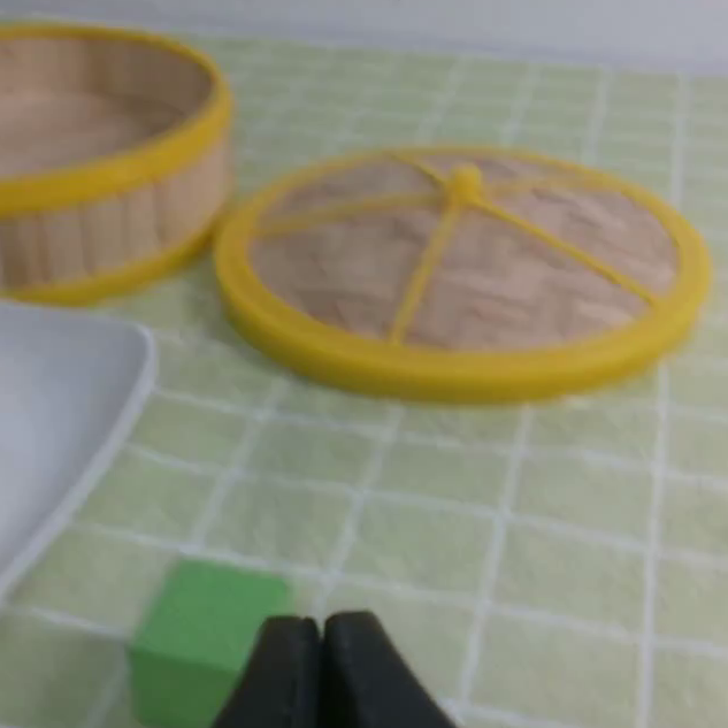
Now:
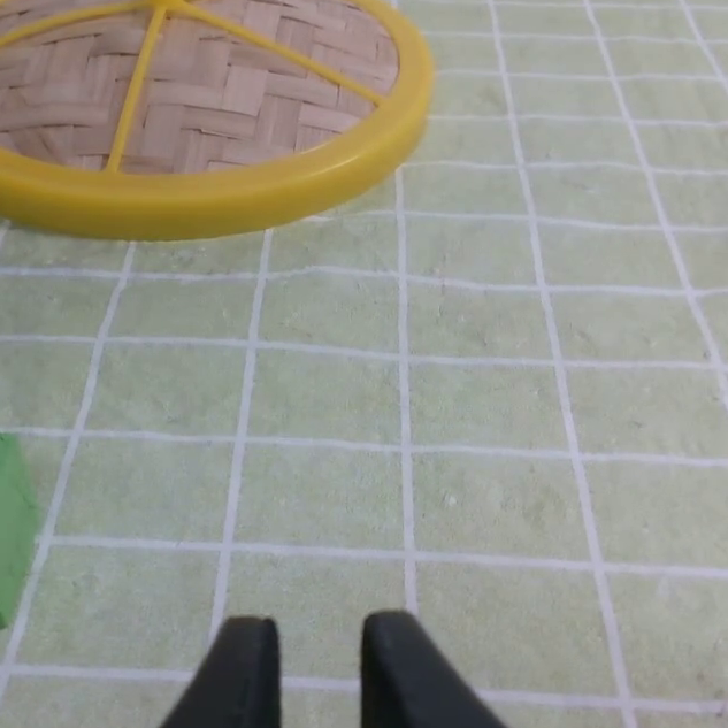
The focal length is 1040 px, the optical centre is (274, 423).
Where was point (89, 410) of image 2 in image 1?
[345, 557]
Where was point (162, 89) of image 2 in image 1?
[448, 273]
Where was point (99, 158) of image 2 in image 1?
[382, 329]
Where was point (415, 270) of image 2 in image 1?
[673, 466]
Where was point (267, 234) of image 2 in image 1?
[525, 410]
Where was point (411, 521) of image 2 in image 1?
[645, 715]
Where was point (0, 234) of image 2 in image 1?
[281, 382]
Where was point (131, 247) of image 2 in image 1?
[398, 410]
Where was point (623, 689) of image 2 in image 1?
out of view
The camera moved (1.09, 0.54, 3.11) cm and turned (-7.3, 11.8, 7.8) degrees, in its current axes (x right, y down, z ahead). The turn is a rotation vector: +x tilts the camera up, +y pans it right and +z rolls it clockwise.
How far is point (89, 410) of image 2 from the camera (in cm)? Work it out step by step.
Match in image 1: (345, 557)
Lens distortion: small
Corrected for the turn = (345, 557) rotated by (7.3, -11.8, -7.8) degrees = (139, 428)
Shift in x = 139 - 89 = 50 px
Pixels from centre = 139 - 274 = -135 px
Depth = (focal length * move right - pixels from centre * move ahead) / shift = (1040 * 1.09 - (-135) * 3.11) / 50 = (1133.6 - (-419.85)) / 50 = 1553.45 / 50 = 31.1 cm
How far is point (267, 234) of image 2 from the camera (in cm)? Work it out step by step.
Match in image 1: (525, 410)
Lens distortion: small
Corrected for the turn = (525, 410) rotated by (7.3, -11.8, -7.8) degrees = (295, 260)
Shift in x = 295 - 267 = 28 px
Pixels from centre = 295 - 274 = 21 px
Depth = (focal length * move right - pixels from centre * move ahead) / shift = (1040 * 1.09 - 21 * 3.11) / 28 = (1133.6 - 65.31) / 28 = 1068.29 / 28 = 38.2 cm
